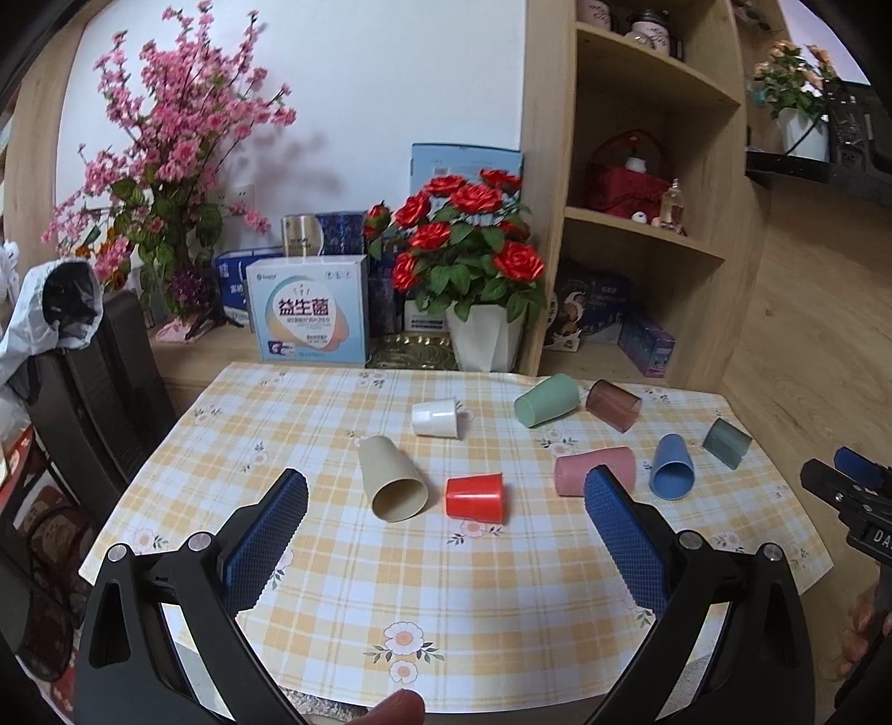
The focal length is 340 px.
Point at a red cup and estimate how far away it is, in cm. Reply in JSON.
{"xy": [475, 497], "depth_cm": 37.5}
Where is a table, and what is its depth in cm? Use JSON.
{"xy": [312, 642], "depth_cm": 24.3}
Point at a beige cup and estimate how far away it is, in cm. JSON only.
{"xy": [390, 474], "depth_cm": 37.3}
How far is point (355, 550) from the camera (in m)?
0.351
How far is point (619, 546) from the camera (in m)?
0.082
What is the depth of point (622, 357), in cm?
89.0
